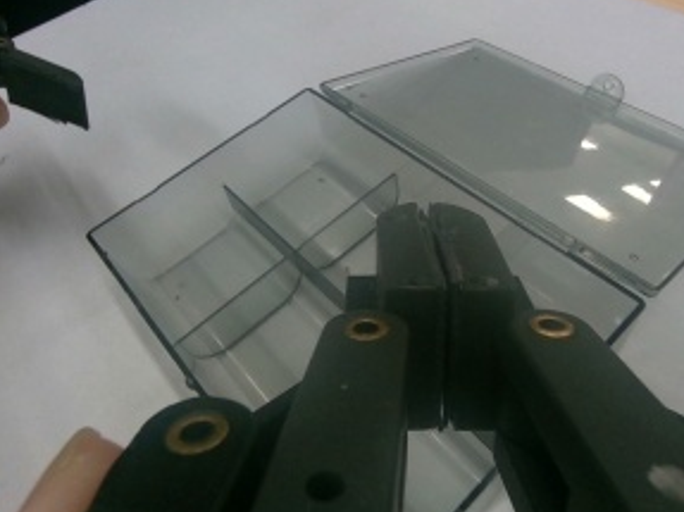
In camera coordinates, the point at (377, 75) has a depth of 0.325 meters.
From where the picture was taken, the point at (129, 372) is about 0.236 meters away.
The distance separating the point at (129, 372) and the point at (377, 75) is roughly 0.220 meters.
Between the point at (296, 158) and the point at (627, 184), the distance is 0.167 meters.
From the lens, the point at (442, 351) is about 0.081 meters away.
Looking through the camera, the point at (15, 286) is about 0.279 meters away.
